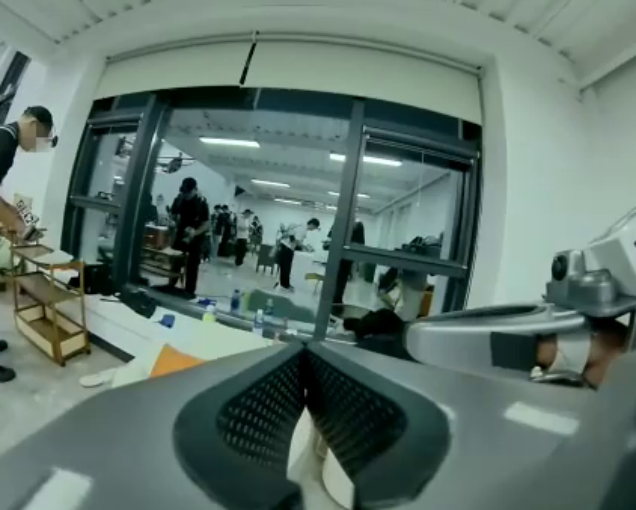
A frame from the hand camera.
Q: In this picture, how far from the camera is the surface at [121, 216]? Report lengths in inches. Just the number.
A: 56.9
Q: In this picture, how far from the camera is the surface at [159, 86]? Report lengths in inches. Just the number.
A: 52.1
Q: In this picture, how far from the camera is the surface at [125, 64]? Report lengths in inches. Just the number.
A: 52.4
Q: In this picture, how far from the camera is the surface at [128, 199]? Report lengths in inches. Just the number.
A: 57.8
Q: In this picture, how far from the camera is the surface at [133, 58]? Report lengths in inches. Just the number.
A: 52.2
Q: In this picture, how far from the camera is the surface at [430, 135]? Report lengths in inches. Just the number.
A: 52.5
